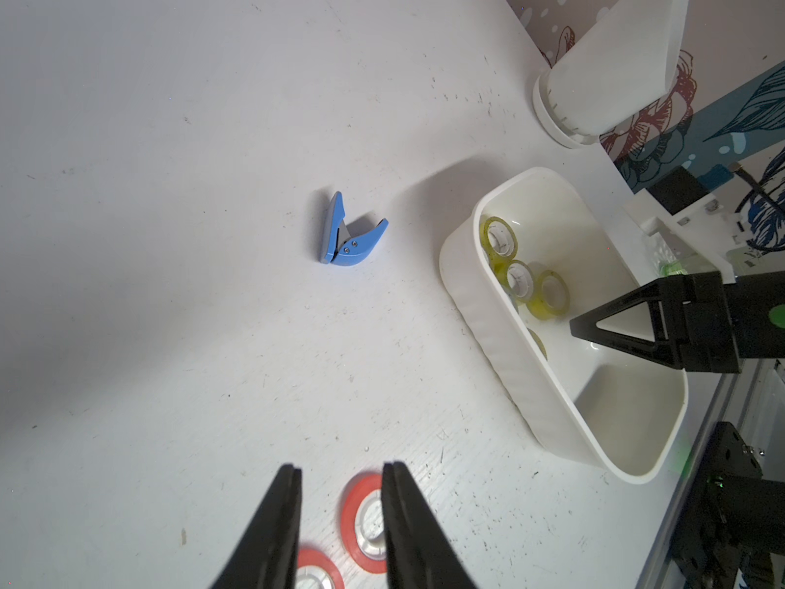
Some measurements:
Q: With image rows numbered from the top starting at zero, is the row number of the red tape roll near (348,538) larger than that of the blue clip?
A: yes
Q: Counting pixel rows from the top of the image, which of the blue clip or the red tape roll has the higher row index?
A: the red tape roll
